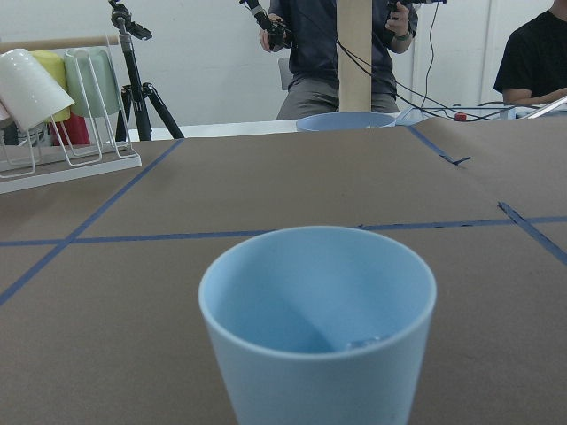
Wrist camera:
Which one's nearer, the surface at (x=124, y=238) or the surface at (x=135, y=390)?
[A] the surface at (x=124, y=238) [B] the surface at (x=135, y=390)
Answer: [B] the surface at (x=135, y=390)
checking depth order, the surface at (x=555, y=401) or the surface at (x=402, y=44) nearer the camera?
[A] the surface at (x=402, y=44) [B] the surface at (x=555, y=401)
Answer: [B] the surface at (x=555, y=401)
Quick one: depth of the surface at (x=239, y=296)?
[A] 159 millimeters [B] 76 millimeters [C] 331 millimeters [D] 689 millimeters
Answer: [A] 159 millimeters
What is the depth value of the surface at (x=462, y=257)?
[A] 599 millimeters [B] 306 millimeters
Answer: [B] 306 millimeters
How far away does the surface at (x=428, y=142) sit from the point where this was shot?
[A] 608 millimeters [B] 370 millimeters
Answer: [A] 608 millimeters
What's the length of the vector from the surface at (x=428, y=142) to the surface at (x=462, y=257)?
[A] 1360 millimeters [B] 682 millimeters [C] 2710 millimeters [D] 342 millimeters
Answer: [D] 342 millimeters
